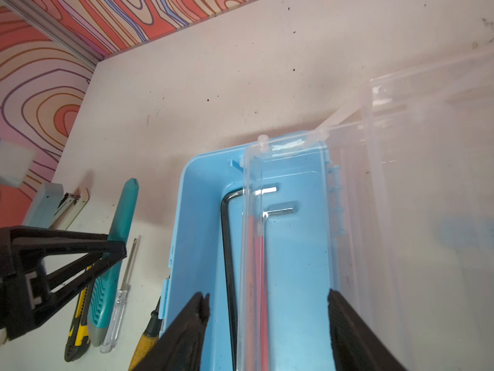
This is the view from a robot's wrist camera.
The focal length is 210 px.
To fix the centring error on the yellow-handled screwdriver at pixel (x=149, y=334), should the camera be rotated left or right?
Left.
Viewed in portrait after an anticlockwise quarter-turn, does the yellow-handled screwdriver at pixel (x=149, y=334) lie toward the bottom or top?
Bottom.
